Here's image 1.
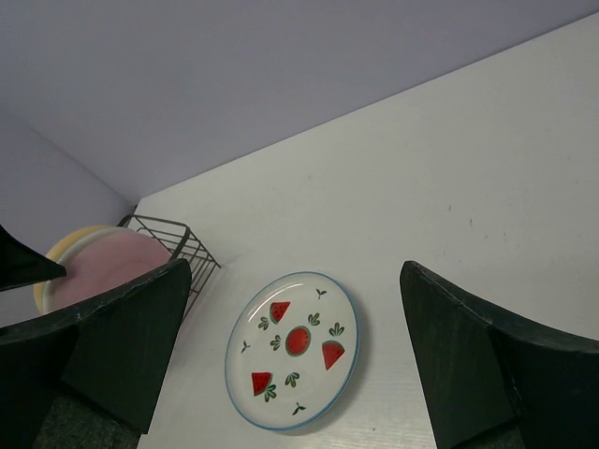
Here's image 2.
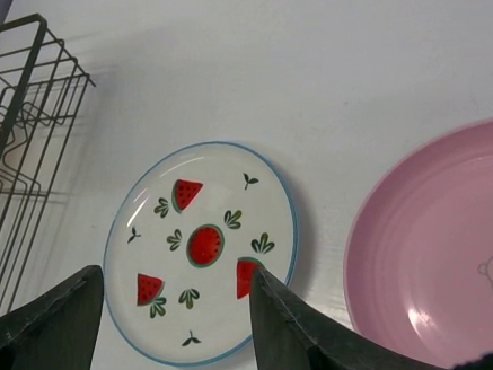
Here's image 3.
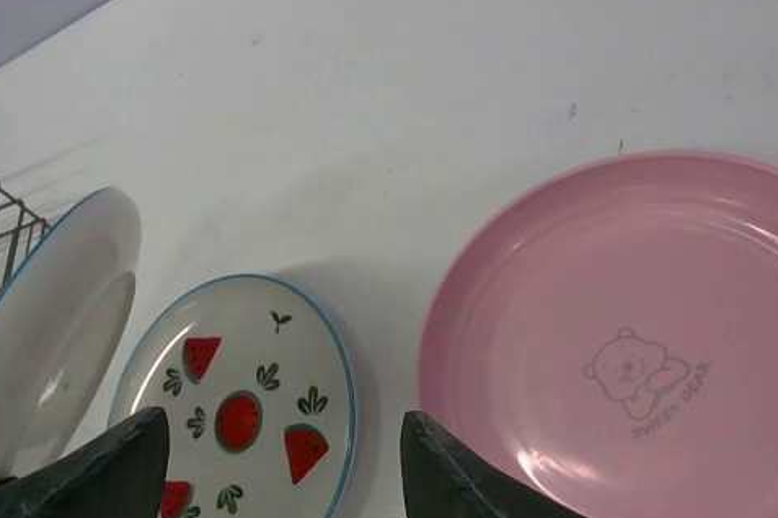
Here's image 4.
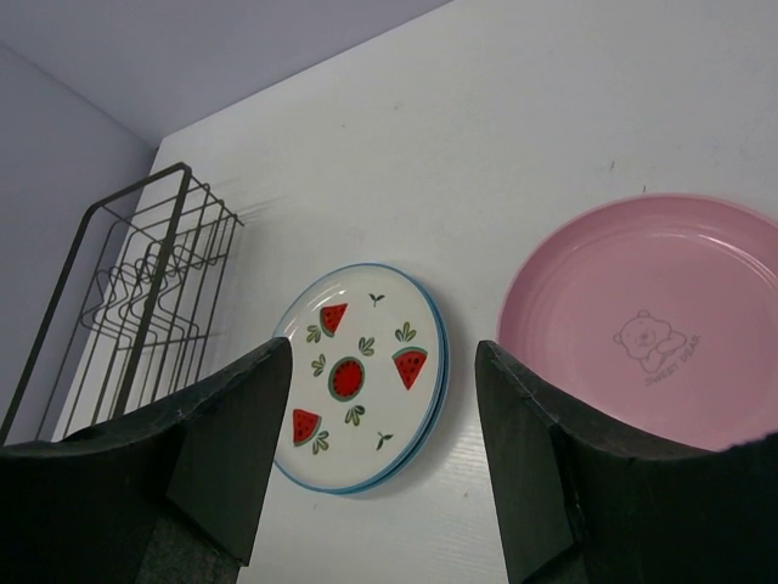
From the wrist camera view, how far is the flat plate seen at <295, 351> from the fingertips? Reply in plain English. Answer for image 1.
Distance is 36 centimeters.
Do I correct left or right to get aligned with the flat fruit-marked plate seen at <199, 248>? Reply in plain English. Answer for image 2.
right
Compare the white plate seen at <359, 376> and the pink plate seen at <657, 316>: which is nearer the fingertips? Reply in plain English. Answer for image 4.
The pink plate is nearest.
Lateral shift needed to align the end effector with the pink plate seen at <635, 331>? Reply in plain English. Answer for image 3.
It comes to 16 centimeters right.
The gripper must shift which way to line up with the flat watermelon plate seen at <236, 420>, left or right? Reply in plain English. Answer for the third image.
Left, judging by the image.
